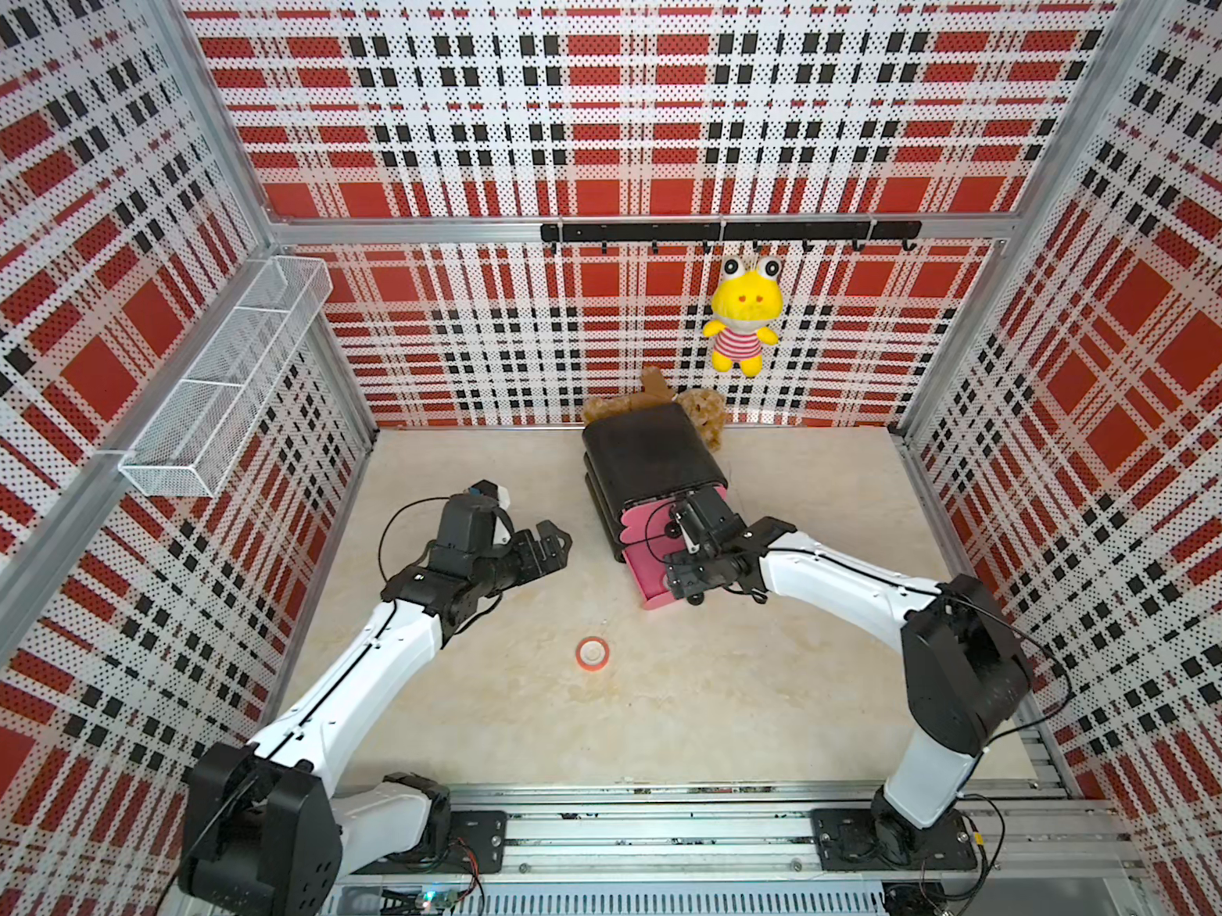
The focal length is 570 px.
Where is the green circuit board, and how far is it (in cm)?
(392, 902), 73.8 cm
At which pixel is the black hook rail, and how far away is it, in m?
(856, 231), 0.908 m
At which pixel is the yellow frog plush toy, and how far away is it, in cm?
(746, 299), 93.5 cm
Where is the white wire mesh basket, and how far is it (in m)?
(188, 449), 0.697 m
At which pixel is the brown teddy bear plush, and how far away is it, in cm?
(706, 409), 115.4 cm
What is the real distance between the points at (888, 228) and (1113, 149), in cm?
27.8
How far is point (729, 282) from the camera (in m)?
0.934
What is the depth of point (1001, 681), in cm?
48.6
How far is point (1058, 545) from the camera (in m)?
0.870
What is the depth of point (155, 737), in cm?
70.3
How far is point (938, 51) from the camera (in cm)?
75.4
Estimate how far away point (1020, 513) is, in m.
0.949
